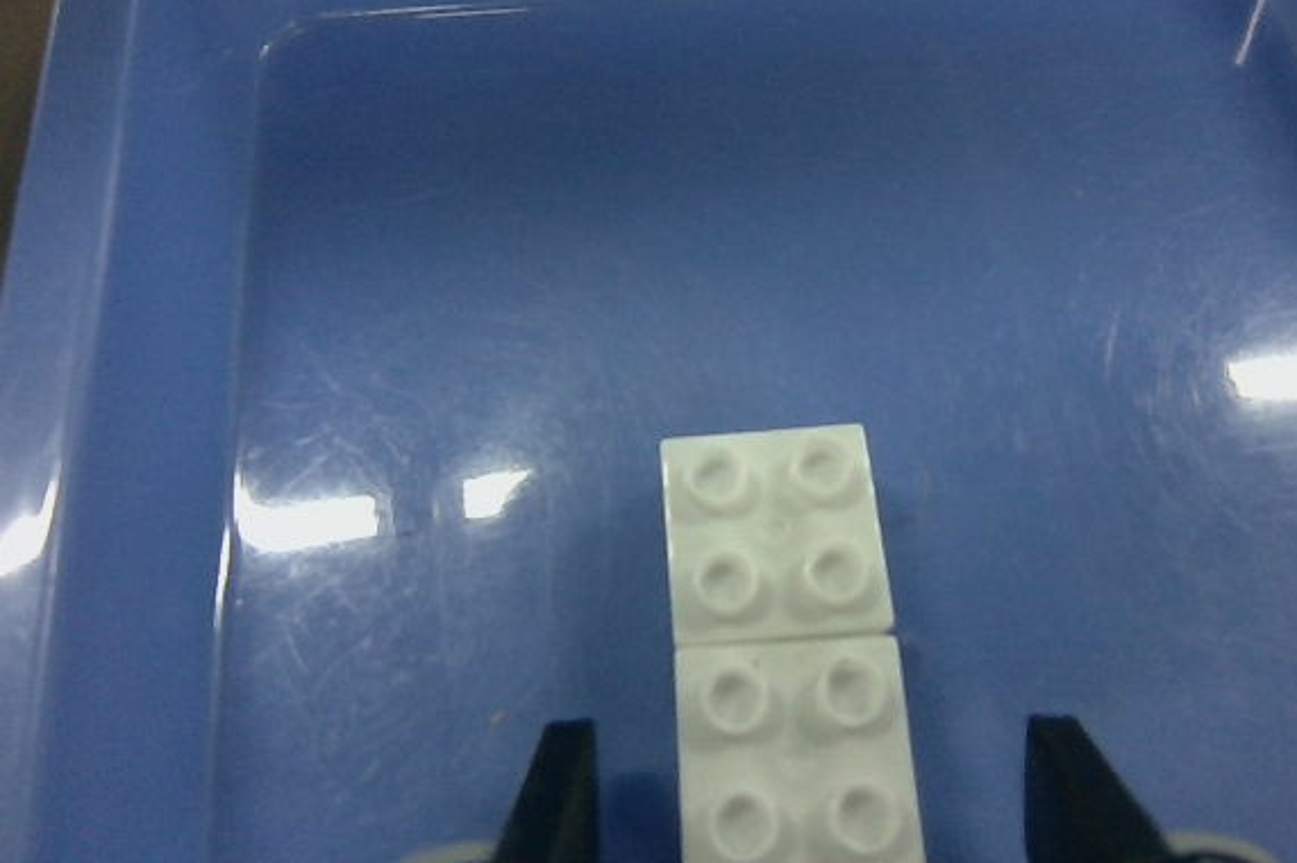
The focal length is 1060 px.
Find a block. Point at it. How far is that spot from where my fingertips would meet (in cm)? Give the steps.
Where the fingertips would meet: at (809, 771), depth ≈ 16.0 cm
Block: at (800, 798), depth ≈ 14.2 cm
Forward = object depth − fingertip depth = 14.2 − 16.0 = -1.8 cm
Right of the fingertips ≈ -0.3 cm
Down from the fingertips ≈ -0.3 cm
Total distance = √(forward² + right² + down²) = √((-1.8)² + (-0.3)² + (-0.3)²) = 1.8 cm
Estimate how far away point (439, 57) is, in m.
0.219
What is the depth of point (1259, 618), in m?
0.174
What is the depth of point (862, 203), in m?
0.207
